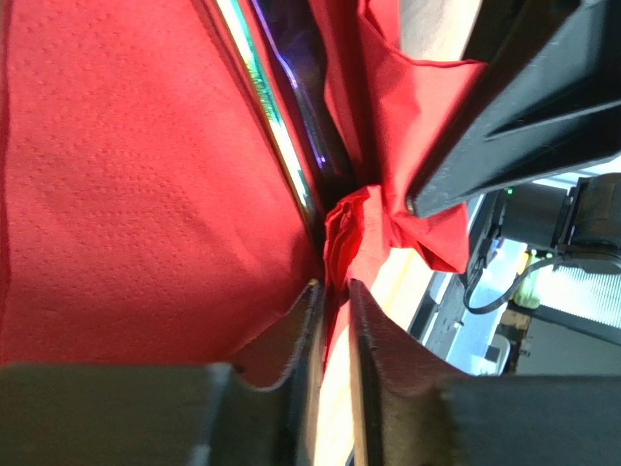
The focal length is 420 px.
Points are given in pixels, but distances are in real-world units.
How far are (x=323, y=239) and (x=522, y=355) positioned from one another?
4.45 meters

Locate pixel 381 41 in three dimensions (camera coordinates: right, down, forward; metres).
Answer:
(0.021, -0.056, 0.121)

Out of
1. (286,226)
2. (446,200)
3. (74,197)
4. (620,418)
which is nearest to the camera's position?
(620,418)

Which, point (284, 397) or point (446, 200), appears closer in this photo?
point (284, 397)

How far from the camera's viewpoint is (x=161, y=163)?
0.09 metres

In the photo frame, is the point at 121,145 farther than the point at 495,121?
No

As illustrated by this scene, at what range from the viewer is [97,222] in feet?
0.27

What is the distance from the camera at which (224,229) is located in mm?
110

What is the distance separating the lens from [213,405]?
32 millimetres

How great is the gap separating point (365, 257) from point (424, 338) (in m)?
0.20

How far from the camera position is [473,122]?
0.440ft

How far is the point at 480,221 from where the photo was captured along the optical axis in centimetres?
38.7

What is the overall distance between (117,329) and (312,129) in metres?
0.08

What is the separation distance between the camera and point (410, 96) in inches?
5.01

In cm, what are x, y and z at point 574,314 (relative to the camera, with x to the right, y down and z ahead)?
(259.2, 80.2, 391.7)

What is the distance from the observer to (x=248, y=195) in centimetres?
11.5

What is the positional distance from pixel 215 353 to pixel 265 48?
3.24 inches
